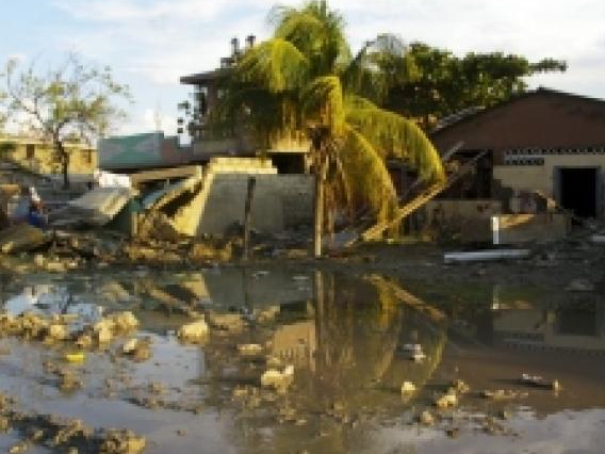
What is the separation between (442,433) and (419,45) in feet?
72.8

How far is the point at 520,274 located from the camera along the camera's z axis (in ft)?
44.7

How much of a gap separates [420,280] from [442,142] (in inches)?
353

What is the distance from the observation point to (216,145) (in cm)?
2584

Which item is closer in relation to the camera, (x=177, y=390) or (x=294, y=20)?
(x=177, y=390)

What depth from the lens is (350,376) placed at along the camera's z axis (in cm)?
693

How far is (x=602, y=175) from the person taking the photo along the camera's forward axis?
19.1 metres

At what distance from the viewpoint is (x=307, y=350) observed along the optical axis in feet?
26.4

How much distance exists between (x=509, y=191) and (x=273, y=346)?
13.7m

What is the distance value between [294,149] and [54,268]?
11.1 meters

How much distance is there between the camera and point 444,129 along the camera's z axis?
21.5 m

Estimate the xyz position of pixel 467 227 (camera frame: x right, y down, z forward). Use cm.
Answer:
(407, 1, 1883)

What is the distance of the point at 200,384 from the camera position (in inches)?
261

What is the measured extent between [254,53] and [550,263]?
22.6ft

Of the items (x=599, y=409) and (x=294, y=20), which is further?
(x=294, y=20)

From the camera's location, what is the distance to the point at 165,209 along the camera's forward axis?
20.1 m

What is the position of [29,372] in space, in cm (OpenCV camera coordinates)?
(-253, 135, 698)

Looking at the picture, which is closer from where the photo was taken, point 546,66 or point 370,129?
point 370,129

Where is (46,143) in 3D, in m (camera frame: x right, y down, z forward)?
(-11.24, -3.67, 33.00)

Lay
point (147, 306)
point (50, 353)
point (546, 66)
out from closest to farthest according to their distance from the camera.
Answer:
point (50, 353)
point (147, 306)
point (546, 66)

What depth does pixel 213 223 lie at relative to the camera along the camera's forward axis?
2077 centimetres

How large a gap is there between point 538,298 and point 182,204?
11.2 metres

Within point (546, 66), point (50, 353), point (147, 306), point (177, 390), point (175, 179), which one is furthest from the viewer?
point (546, 66)
